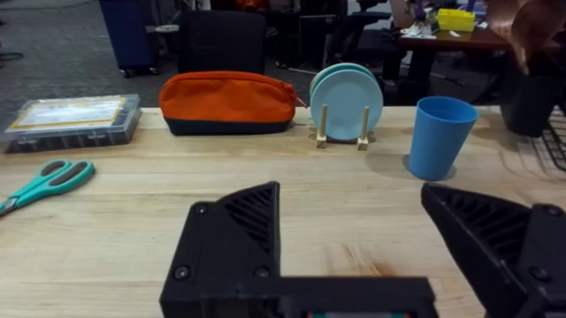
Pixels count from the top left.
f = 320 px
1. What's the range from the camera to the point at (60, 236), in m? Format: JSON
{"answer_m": 0.384}
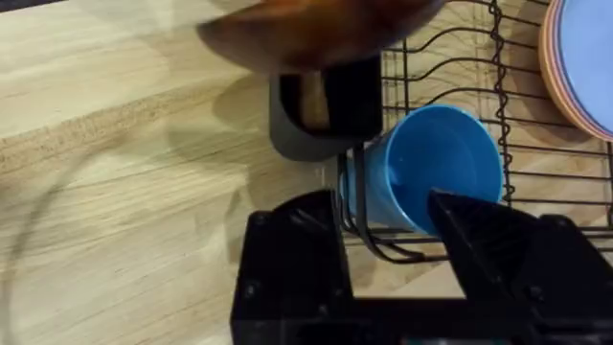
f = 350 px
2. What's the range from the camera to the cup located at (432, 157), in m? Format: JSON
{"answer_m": 0.250}
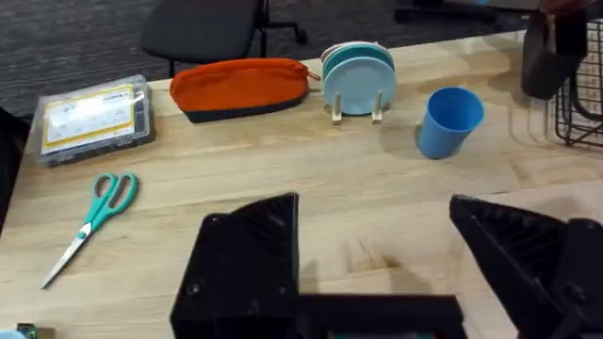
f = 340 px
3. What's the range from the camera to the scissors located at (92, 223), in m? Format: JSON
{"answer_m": 0.549}
